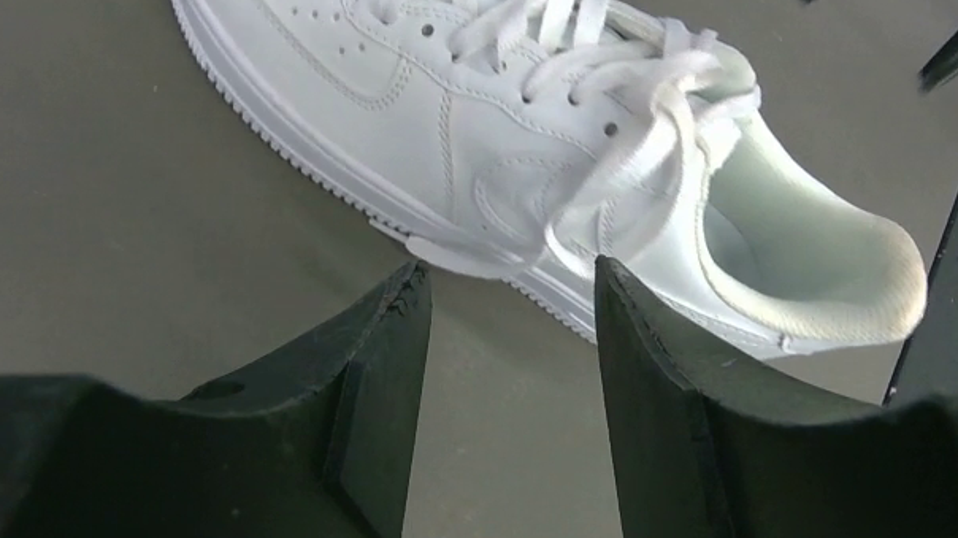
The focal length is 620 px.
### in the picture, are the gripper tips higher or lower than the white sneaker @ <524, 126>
lower

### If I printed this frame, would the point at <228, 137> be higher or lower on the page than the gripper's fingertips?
higher

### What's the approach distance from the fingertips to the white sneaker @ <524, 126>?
0.056 metres

